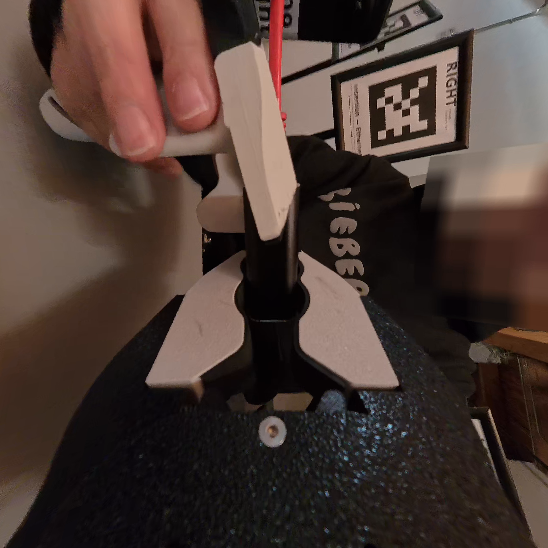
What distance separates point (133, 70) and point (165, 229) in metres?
0.166

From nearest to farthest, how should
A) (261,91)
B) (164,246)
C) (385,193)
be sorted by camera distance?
(261,91)
(164,246)
(385,193)

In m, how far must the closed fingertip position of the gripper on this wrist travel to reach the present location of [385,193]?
0.342

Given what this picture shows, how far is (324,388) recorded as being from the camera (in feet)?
0.223

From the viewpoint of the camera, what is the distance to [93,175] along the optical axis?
16.6 centimetres

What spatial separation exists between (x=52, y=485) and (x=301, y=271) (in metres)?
0.095

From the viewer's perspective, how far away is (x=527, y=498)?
273.6 centimetres

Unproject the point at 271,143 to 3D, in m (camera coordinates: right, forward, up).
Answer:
(-0.001, 0.069, 0.039)

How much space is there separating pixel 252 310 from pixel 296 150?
0.359 meters

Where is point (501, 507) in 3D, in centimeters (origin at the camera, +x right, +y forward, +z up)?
(4.2, 4.2, -4.3)

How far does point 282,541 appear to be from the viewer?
0.119 ft

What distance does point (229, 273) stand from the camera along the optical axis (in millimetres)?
106

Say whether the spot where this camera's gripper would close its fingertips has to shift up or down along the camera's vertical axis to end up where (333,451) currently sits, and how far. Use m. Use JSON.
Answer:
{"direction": "down", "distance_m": 0.046}

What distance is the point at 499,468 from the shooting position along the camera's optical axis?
0.520 m

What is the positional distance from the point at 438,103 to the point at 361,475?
2.599ft

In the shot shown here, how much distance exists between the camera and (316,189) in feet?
1.285

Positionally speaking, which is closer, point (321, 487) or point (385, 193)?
point (321, 487)

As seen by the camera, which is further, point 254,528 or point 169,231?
point 169,231

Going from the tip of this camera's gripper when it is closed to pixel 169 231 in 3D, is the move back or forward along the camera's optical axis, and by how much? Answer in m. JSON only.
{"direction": "forward", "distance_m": 0.091}

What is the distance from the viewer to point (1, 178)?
0.120 m

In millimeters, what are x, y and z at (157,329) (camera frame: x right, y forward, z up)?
(-39, 77, -19)

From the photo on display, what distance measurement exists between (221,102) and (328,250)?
31.5 cm

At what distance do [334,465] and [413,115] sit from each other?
77.5cm

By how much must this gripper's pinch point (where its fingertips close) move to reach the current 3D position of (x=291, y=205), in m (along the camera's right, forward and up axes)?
(0.007, -0.056, 0.015)

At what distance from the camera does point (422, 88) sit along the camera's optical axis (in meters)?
0.565

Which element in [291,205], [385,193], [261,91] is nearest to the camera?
[261,91]

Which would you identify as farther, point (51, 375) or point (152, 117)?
point (51, 375)
